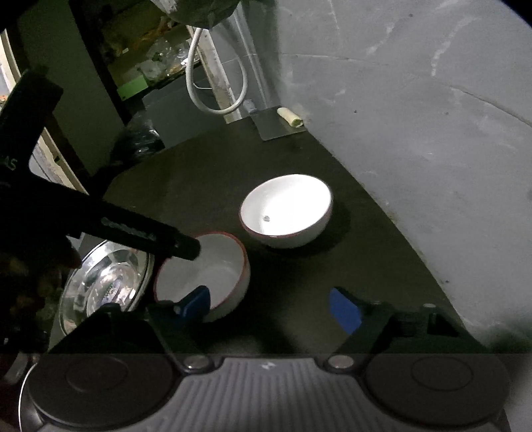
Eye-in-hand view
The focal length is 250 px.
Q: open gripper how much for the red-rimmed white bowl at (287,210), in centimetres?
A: Roughly 8.8 centimeters.
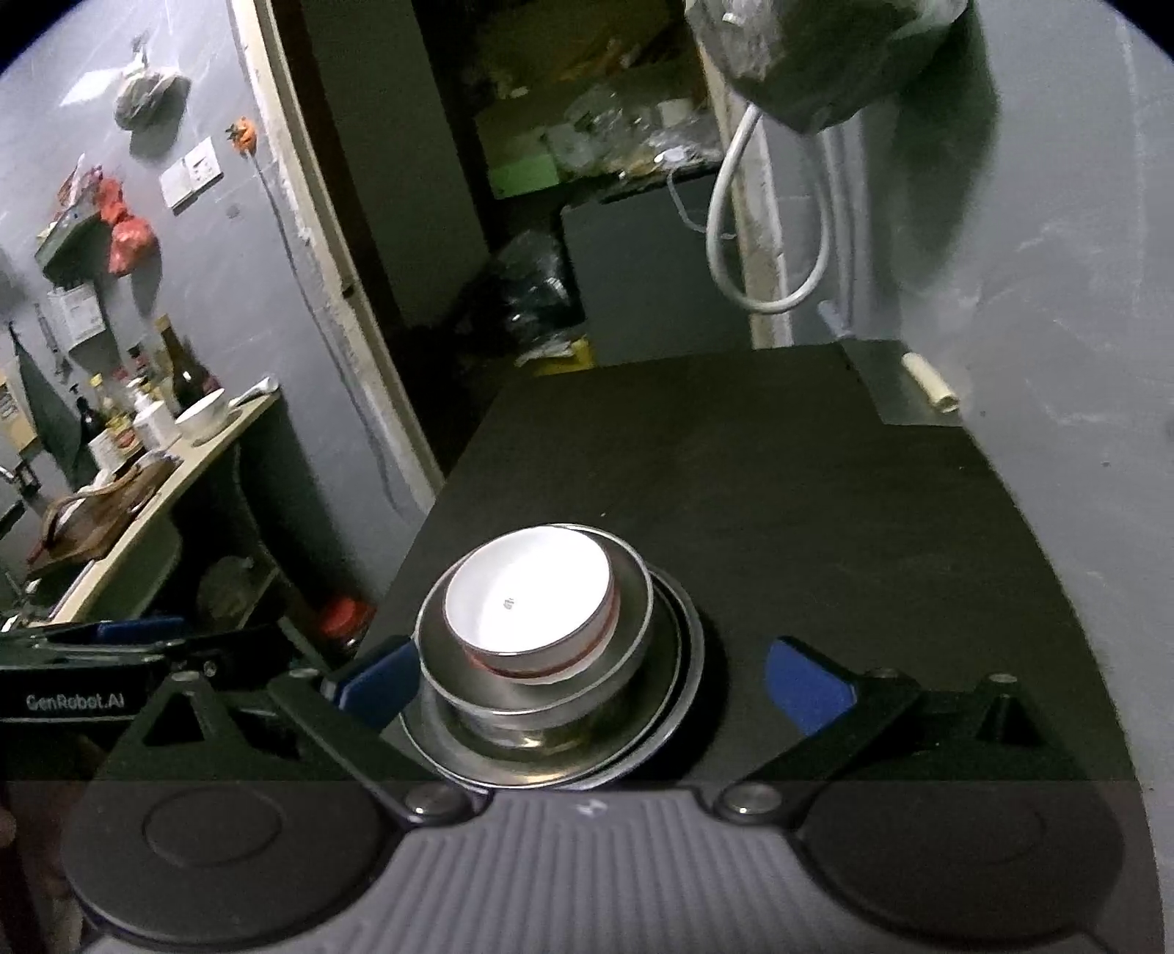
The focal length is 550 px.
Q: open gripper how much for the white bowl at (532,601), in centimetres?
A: Roughly 8.3 centimeters.
